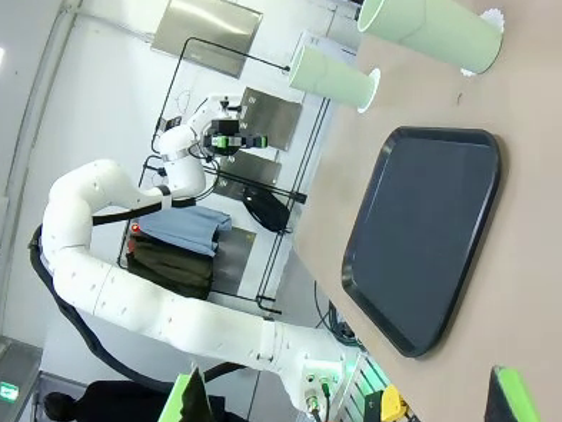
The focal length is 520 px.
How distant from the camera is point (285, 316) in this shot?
4168 millimetres

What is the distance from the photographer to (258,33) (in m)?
4.29

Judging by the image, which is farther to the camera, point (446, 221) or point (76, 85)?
point (76, 85)

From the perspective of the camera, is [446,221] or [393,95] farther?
[393,95]

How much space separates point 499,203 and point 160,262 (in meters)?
3.87

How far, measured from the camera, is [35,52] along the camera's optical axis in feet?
11.53

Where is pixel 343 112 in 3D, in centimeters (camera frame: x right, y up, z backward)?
(13.7, 22.0, -113.3)

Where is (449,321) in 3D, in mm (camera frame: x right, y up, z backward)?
(173, -114, -507)

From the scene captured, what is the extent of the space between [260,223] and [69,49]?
7.330ft

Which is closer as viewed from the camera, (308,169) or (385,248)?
(385,248)

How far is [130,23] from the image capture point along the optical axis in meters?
4.11

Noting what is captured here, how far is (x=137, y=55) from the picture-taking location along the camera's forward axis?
415.6 centimetres

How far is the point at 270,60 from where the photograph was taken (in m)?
4.33

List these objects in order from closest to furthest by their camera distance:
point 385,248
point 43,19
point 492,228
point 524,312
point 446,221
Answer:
1. point 524,312
2. point 492,228
3. point 446,221
4. point 385,248
5. point 43,19

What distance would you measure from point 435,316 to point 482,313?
7.8 cm

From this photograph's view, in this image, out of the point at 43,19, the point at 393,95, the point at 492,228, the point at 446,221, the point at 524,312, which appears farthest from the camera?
the point at 43,19

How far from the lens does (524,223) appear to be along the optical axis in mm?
435

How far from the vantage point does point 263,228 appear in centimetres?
441.0

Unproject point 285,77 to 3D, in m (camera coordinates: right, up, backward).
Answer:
(0.023, 1.141, -4.367)

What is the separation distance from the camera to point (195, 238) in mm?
4226

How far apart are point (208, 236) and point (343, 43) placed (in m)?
2.04

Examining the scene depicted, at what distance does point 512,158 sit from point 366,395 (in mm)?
587

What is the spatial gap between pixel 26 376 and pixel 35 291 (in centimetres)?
92.8
